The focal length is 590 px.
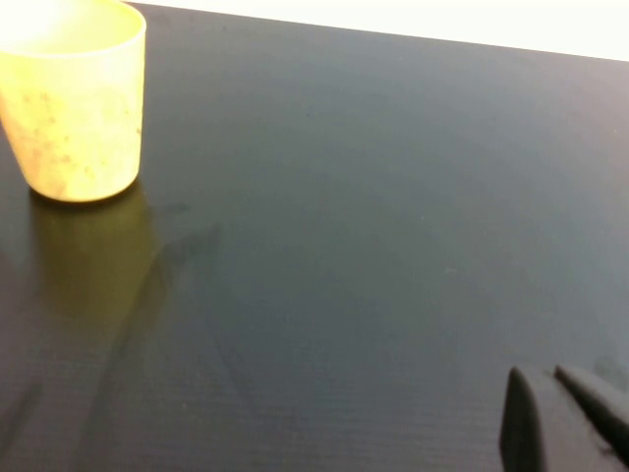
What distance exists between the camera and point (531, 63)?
0.50 metres

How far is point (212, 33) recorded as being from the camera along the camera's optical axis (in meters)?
0.47

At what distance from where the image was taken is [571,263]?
30.7 centimetres

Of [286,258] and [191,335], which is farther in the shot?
[286,258]

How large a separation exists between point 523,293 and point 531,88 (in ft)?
0.77

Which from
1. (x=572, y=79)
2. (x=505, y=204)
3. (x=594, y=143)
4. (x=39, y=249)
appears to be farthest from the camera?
(x=572, y=79)

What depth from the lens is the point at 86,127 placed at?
263mm

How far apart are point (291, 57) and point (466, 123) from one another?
0.467 ft

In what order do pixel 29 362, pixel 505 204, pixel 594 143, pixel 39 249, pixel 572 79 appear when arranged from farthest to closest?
pixel 572 79
pixel 594 143
pixel 505 204
pixel 39 249
pixel 29 362

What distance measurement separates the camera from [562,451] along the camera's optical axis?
85 mm

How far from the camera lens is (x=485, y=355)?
25.4 cm

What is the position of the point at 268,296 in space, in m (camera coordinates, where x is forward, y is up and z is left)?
(0.264, -0.024, 0.017)

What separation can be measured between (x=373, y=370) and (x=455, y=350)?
0.04 m

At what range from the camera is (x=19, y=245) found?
27.0cm

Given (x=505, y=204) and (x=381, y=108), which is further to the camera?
(x=381, y=108)

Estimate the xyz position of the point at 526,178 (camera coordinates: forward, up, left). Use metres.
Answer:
(0.362, 0.039, -0.133)

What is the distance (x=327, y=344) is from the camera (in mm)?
248

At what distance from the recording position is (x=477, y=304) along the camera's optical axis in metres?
0.28

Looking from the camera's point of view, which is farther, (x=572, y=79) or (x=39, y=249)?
(x=572, y=79)

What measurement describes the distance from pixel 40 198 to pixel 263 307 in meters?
0.13

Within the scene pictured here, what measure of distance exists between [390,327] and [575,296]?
98 millimetres

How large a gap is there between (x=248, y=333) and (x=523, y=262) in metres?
0.15

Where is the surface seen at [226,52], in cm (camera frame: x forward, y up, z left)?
(44.6, 14.3, 6.0)
